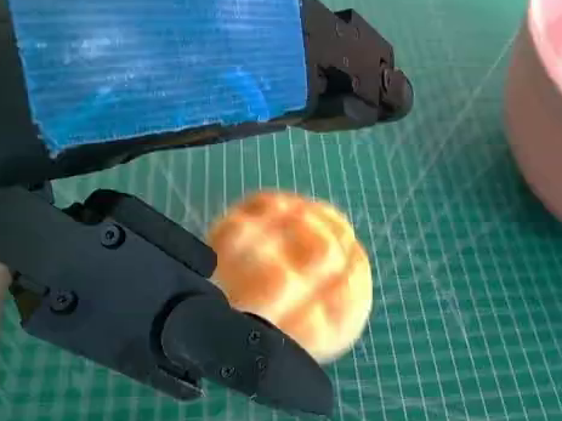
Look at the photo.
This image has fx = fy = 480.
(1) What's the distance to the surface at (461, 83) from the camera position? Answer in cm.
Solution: 30.7 cm
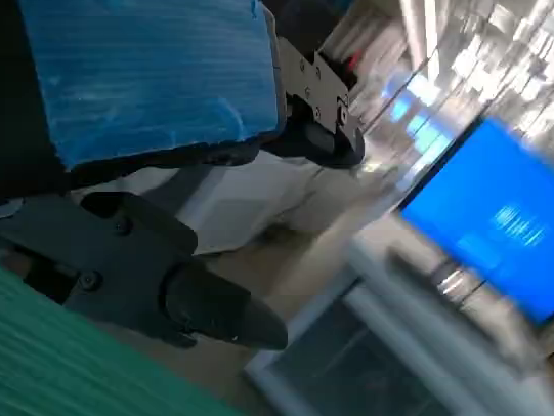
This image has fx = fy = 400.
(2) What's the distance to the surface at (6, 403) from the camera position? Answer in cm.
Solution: 27.7 cm
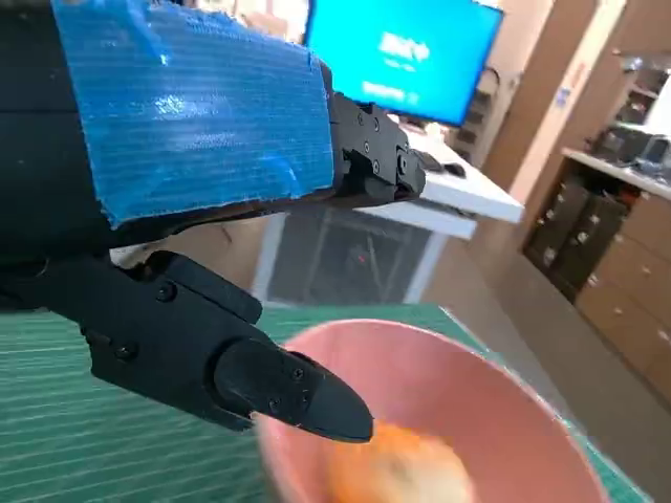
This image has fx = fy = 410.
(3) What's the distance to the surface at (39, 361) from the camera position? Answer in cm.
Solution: 31.2 cm
